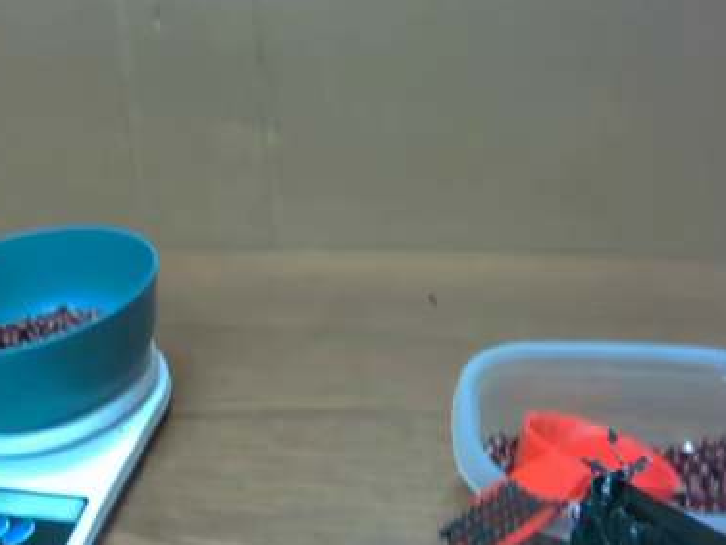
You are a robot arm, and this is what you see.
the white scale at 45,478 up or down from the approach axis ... down
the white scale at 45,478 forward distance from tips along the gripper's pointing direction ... 18.8 centimetres
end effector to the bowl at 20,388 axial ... 19.2 centimetres
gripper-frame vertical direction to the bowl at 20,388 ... down
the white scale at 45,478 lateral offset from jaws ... left 12.7 centimetres
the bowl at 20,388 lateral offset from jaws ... left 13.2 centimetres
